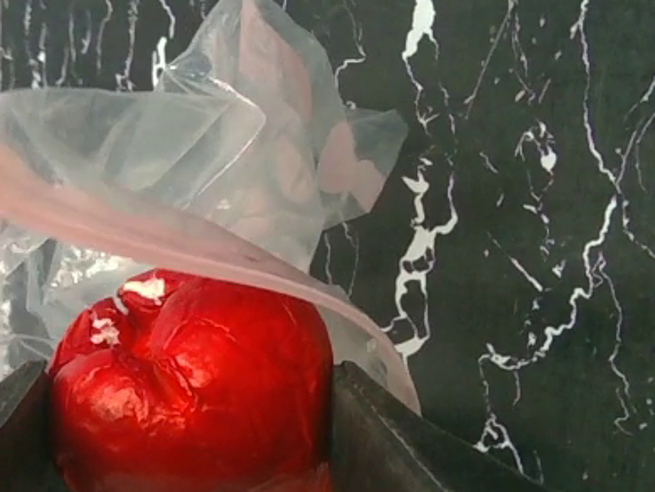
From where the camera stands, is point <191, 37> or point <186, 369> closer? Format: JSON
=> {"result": "point <186, 369>"}
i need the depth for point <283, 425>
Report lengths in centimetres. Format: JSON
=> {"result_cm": 12.6}
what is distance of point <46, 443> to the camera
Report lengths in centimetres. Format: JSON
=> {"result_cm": 12.3}
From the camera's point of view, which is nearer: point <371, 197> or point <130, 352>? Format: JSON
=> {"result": "point <130, 352>"}
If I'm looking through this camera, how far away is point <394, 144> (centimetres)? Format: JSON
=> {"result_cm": 32.9}
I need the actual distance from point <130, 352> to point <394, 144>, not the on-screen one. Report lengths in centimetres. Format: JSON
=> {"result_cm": 22.2}
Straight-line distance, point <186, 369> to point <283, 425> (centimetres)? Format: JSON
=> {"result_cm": 2.0}
